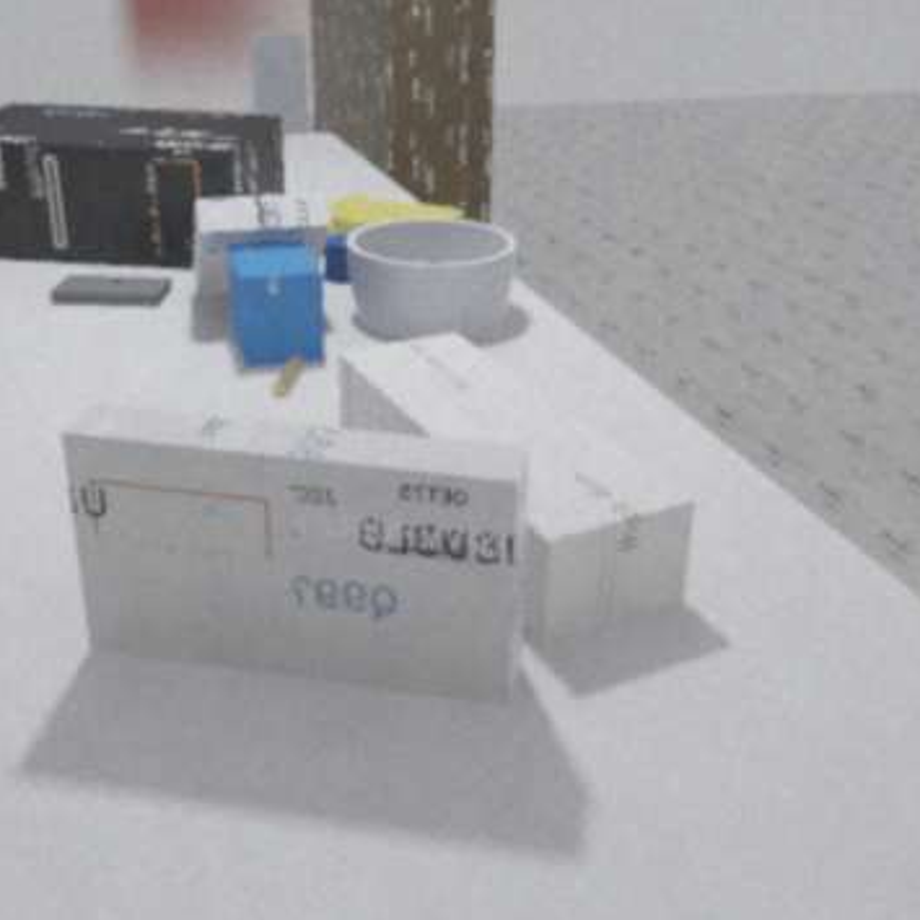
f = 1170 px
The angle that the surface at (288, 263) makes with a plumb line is 89 degrees.
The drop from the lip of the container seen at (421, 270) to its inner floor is 4.3 centimeters.
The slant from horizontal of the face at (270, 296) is 90 degrees.
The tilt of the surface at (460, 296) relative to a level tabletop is 85 degrees.
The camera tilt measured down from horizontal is 27 degrees.
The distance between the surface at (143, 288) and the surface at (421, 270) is 18.4 centimeters.
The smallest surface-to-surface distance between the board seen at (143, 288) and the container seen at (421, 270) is 11.7 centimeters.
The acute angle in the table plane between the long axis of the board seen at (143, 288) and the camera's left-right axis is 2 degrees.
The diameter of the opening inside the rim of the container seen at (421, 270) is 9.1 centimeters.
